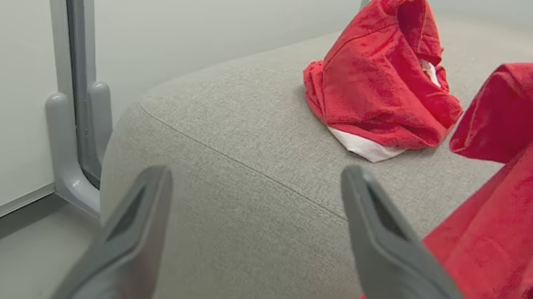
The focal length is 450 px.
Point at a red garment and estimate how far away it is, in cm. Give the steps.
Location: (375, 94)
Edge pixels: (356, 14), (398, 147)
Apparent span = sqrt((398 - 356)**2 + (147 - 14)**2) = 139 px
Real span ~ 13.0 cm
Depth = focal length * real span / apparent span = 450 * 13.0 / 139 = 42.1 cm
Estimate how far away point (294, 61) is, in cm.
61.7
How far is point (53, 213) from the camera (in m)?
0.822
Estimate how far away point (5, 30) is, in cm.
60.9
